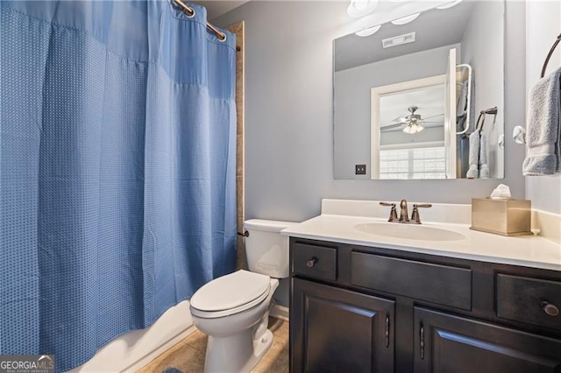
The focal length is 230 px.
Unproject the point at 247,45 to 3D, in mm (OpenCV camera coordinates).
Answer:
(-264, -1131, 1883)

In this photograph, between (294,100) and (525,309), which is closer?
(525,309)

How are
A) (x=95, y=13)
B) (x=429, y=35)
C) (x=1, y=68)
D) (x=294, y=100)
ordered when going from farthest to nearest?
1. (x=294, y=100)
2. (x=429, y=35)
3. (x=95, y=13)
4. (x=1, y=68)

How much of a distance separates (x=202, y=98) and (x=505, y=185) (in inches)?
68.9

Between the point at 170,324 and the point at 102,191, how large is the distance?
939 mm

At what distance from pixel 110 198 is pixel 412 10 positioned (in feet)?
6.32

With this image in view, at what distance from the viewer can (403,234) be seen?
1.21m

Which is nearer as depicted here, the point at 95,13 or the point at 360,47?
the point at 95,13

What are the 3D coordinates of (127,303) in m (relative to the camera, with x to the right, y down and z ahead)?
(-0.79, 0.60, 1.20)

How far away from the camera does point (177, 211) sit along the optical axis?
1.47 meters

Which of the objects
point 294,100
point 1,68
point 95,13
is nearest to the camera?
point 1,68

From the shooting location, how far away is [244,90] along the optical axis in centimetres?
191

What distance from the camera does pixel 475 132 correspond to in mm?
1229

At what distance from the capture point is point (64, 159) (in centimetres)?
97

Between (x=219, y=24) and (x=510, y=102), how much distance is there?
2.14 meters

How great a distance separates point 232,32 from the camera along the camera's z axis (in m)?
1.91

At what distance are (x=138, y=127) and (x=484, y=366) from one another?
1721mm

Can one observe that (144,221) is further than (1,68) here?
Yes

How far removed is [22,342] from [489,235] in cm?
189

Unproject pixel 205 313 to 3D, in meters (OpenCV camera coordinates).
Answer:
(-0.35, 0.60, 1.10)

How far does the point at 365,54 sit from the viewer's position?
1.46 meters

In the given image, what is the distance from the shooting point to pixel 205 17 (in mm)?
1552

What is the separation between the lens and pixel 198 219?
1519 mm
